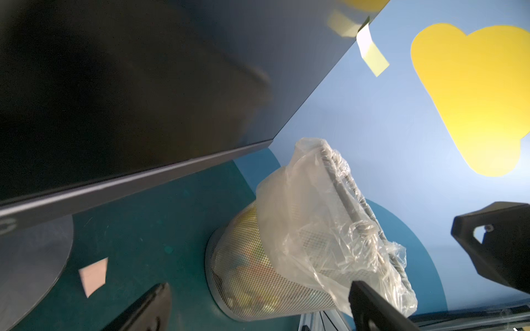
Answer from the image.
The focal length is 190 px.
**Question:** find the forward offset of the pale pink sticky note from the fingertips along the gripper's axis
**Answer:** 79 millimetres

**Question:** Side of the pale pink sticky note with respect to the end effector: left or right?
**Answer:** left

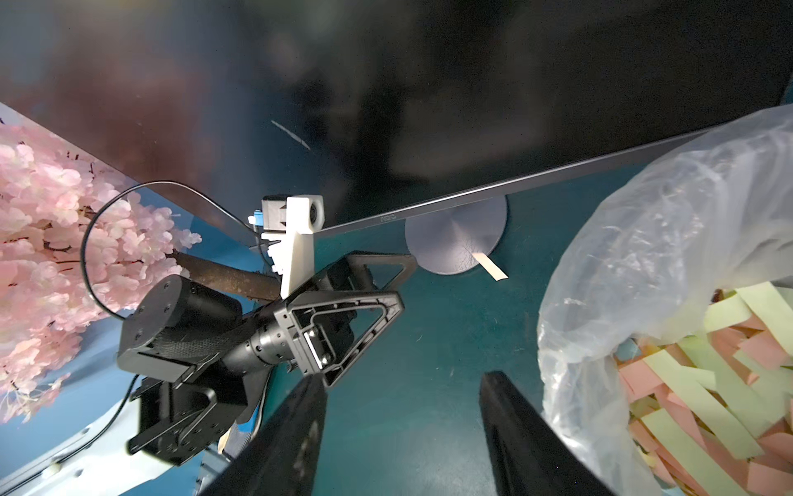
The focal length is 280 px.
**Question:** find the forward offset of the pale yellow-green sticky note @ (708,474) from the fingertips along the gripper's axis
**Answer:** 49 millimetres

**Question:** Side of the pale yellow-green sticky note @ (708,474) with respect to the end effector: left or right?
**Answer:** right

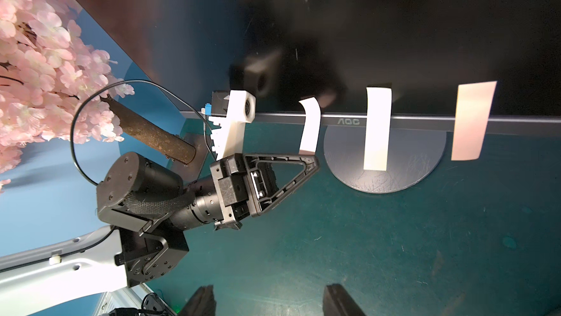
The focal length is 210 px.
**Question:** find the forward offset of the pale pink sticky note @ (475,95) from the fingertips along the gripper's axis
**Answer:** 106 millimetres

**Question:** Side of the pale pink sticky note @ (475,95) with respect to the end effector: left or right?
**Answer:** right

